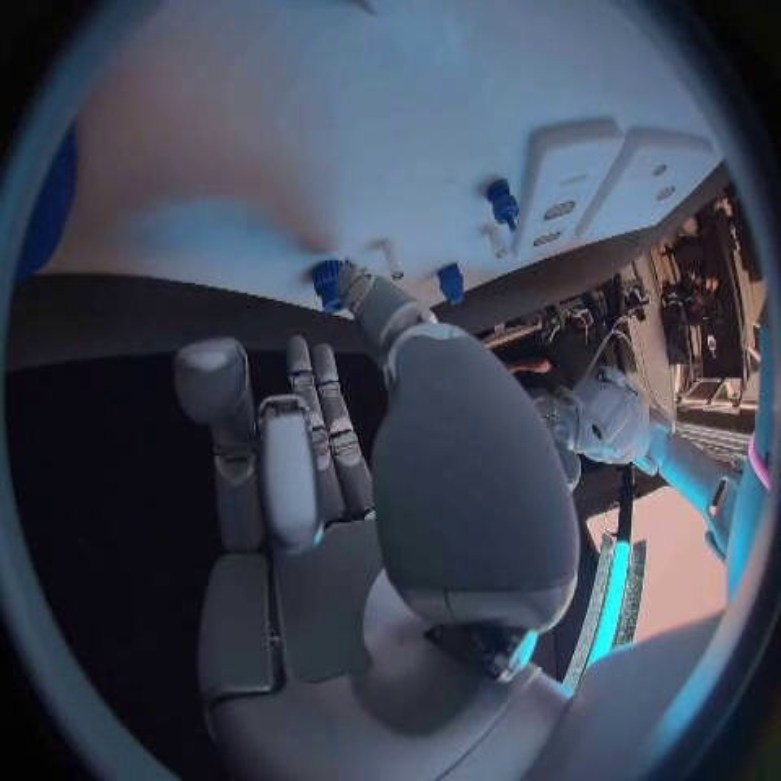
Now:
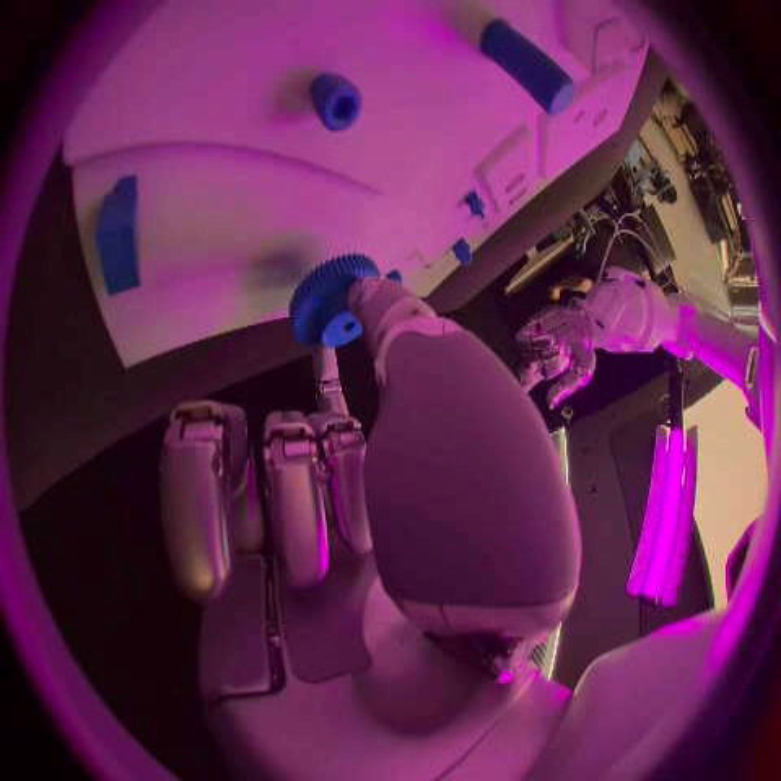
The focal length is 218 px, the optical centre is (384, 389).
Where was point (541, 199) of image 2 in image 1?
[554, 264]
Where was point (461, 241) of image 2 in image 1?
[451, 269]
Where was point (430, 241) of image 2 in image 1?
[414, 239]
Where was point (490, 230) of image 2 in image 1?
[491, 273]
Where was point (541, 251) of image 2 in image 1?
[507, 328]
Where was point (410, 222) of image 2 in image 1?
[393, 165]
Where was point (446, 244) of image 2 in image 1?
[434, 261]
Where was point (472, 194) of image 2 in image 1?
[504, 188]
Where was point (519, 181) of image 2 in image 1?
[562, 214]
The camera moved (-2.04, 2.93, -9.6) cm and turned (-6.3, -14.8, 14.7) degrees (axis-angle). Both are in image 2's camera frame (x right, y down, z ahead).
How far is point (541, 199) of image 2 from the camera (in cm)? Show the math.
In image 1: (554, 264)
Lens distortion: too large to triangulate
Depth: about 22.8 cm
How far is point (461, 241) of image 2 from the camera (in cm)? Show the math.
In image 1: (451, 269)
Lens distortion: too large to triangulate
Depth: about 23.3 cm
